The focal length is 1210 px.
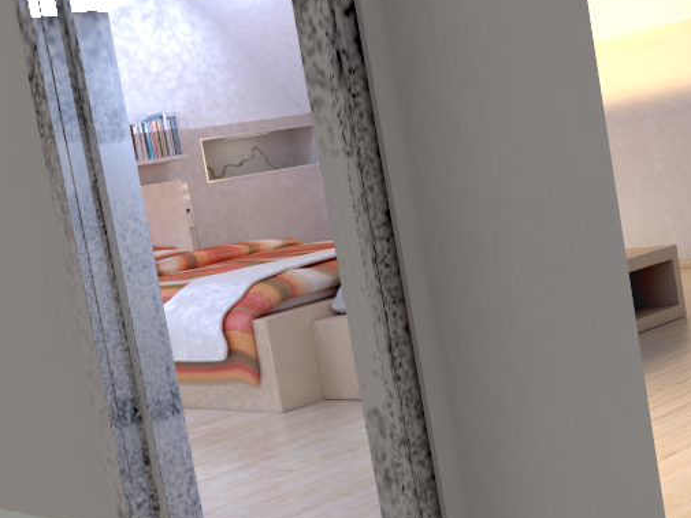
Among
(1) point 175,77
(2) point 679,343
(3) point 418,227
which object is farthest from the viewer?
(1) point 175,77

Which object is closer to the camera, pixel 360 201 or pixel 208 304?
pixel 360 201

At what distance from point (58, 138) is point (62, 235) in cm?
23

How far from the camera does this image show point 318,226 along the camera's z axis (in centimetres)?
870

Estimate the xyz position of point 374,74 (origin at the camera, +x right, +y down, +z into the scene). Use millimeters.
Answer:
(50, -328, 2180)

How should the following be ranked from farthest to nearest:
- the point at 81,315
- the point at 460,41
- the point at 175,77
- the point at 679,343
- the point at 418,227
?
the point at 175,77 → the point at 679,343 → the point at 81,315 → the point at 418,227 → the point at 460,41

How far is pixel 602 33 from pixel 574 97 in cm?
503

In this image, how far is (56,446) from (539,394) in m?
1.79

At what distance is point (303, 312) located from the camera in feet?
15.1

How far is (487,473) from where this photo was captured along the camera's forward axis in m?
2.21

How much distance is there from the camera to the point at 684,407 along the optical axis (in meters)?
3.55

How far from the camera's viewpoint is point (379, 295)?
7.18 ft

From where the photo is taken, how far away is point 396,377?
2214 millimetres

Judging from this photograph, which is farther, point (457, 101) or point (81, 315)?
point (81, 315)

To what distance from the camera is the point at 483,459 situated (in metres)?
2.21

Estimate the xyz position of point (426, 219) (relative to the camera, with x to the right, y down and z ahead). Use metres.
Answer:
(0.15, -0.07, 2.21)

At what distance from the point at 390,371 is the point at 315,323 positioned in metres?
2.49

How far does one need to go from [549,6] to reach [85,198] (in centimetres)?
130

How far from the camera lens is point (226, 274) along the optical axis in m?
5.03

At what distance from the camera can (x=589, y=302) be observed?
1981 mm

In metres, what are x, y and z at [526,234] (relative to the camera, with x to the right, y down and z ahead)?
(0.30, -0.04, 2.05)

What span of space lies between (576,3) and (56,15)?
4.51 feet

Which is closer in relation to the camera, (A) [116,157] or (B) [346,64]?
(B) [346,64]
